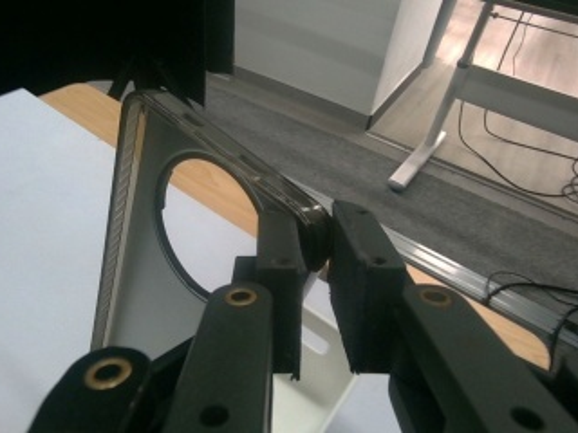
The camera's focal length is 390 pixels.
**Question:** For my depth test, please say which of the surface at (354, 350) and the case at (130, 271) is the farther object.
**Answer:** the case at (130, 271)

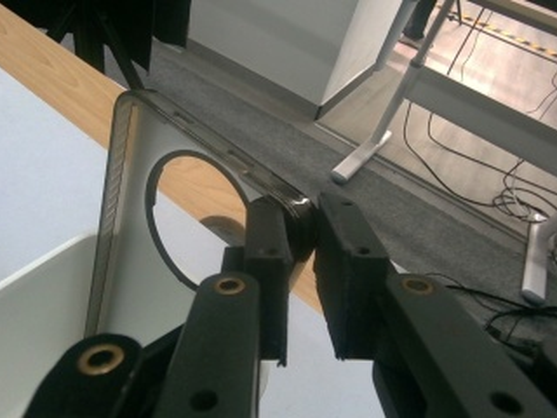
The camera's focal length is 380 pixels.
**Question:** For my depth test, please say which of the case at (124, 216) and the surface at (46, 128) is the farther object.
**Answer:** the surface at (46, 128)

